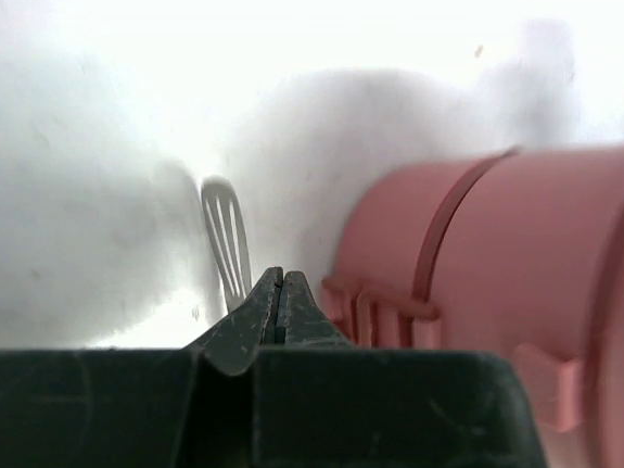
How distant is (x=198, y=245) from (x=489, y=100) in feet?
0.750

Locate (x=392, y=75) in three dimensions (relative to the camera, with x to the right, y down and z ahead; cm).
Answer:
(4.8, -9.5, 25.5)

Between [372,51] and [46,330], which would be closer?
[46,330]

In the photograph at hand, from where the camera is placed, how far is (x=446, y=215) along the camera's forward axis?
0.607ft

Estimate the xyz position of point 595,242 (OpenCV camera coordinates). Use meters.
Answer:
(0.085, 0.003, 0.129)

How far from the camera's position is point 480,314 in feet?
0.505

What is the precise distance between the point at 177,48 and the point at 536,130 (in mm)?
274

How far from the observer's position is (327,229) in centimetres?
23.8

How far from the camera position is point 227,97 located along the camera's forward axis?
204mm

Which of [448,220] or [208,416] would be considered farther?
[448,220]

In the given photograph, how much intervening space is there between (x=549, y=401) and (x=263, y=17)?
20.2 centimetres

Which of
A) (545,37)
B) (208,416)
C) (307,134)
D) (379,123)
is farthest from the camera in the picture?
(545,37)

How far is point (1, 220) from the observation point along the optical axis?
0.161 m

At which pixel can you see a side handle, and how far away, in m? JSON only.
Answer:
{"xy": [380, 310], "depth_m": 0.195}

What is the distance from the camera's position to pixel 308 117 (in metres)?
0.228

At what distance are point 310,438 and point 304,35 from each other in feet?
0.746

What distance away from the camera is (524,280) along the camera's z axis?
0.142 m

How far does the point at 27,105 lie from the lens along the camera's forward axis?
16.3cm
